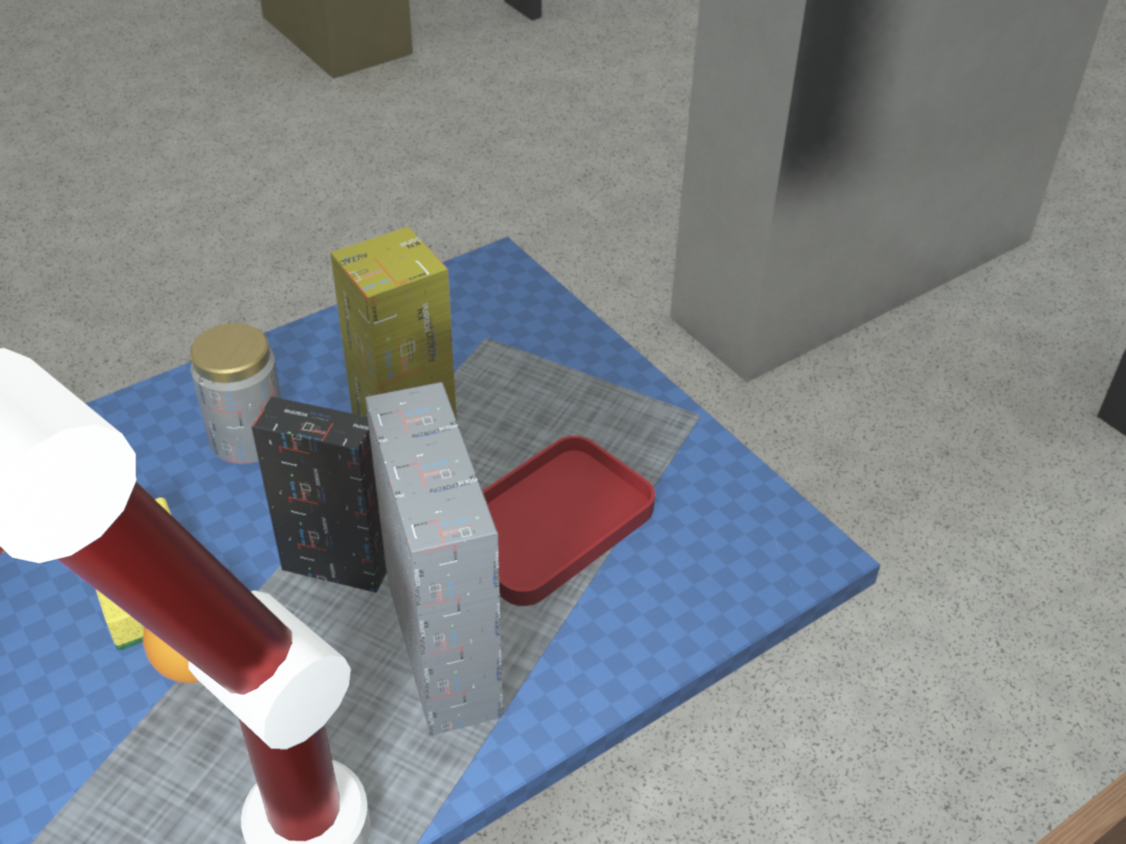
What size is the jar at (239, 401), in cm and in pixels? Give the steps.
Real size: about 12.6 cm
Opposite edges: (224, 325), (252, 462)
Size in the image = sqrt((252 - 224)^2 + (462 - 325)^2) = 140 px
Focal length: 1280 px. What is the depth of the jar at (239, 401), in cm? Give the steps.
Depth = focal length * real size / size in the image = 1280 * 12.6 / 140 = 115.2 cm
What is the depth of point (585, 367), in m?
1.28
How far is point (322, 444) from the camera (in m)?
0.95
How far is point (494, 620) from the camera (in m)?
0.90
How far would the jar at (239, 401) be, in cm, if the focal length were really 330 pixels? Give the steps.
Depth = focal length * real size / size in the image = 330 * 12.6 / 140 = 29.7 cm
